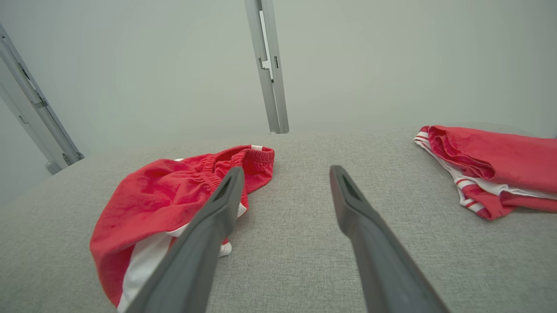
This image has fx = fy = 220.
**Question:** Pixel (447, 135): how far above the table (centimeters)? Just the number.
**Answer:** 3.7

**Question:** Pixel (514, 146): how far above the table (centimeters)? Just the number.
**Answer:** 2.7

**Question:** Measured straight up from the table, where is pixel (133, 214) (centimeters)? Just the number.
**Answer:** 6.8

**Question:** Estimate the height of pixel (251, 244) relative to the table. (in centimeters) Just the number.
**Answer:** 0.0

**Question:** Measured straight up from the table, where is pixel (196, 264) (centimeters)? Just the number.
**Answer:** 14.3

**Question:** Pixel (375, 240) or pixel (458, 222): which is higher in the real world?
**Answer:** pixel (375, 240)

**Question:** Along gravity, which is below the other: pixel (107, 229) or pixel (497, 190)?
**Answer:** pixel (497, 190)

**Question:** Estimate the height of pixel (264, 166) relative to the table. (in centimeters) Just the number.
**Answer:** 2.0

